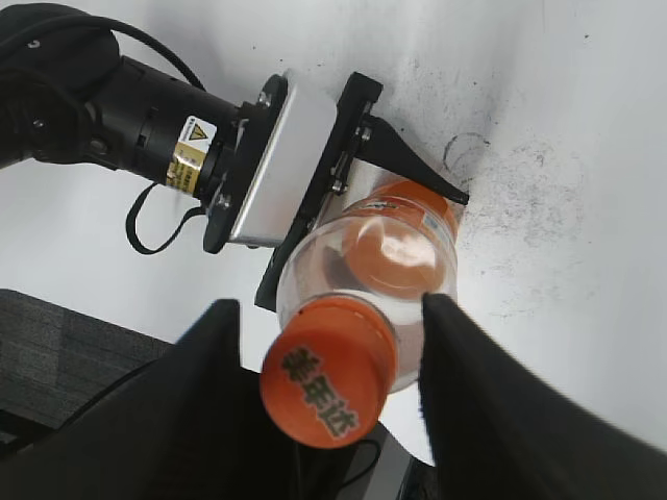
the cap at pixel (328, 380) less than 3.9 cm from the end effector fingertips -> yes
